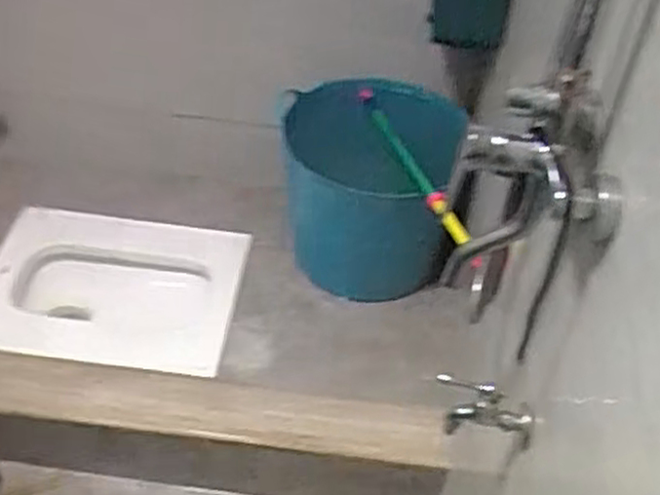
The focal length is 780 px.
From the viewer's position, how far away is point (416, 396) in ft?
4.924

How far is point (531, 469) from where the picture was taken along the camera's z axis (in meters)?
1.433

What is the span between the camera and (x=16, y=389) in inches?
58.03

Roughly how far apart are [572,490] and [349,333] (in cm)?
52.2

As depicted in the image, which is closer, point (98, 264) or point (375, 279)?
point (375, 279)

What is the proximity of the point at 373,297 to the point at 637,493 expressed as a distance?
0.630 m

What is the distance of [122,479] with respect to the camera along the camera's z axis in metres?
1.554

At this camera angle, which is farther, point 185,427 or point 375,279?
point 375,279

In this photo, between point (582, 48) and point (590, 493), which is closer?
point (582, 48)

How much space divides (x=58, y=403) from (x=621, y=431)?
1.028m

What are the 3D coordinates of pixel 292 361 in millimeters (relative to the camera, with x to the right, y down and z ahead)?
(-76, 236, 1611)

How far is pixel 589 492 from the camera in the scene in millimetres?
1407

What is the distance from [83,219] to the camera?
183.0 cm

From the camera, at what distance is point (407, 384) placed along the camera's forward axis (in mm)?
1529

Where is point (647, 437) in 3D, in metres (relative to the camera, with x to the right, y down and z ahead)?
(0.554, 0.332, 1.348)

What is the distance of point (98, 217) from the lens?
1.828 metres

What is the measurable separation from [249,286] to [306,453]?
43.2 centimetres

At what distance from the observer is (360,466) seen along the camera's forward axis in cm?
146.6

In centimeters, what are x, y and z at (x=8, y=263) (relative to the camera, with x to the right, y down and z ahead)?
(-69.6, 3.5, 170.1)

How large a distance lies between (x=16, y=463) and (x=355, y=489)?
679 millimetres

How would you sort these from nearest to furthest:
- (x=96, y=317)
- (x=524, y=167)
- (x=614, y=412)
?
(x=524, y=167) → (x=614, y=412) → (x=96, y=317)

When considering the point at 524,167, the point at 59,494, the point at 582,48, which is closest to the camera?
the point at 582,48

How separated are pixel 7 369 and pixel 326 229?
0.684 meters
